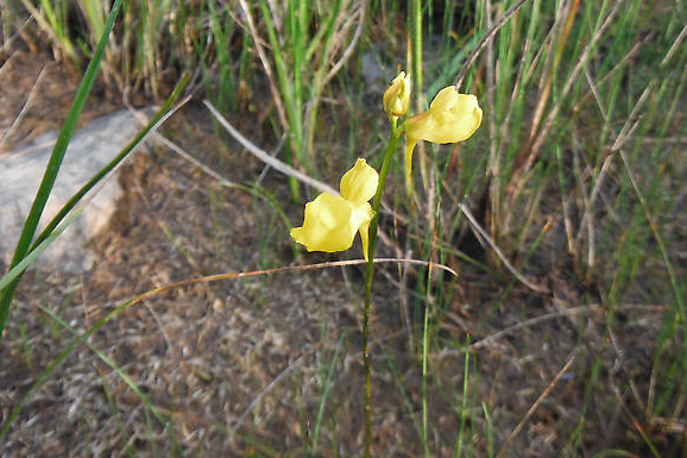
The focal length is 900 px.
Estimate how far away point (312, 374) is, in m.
0.29
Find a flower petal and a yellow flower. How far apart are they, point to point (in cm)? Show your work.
Flower petal: at (327, 224), depth ~ 17.8 cm
Yellow flower: at (340, 213), depth ~ 17.9 cm
Offset across the image ~ 0.3 cm
Depth offset = 17.9 - 17.8 = 0.1 cm
Total distance = sqrt(offset across the image**2 + depth offset**2) = sqrt(0.3**2 + 0.1**2) = 0.3 cm
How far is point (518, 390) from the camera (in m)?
0.30
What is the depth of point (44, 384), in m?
0.28
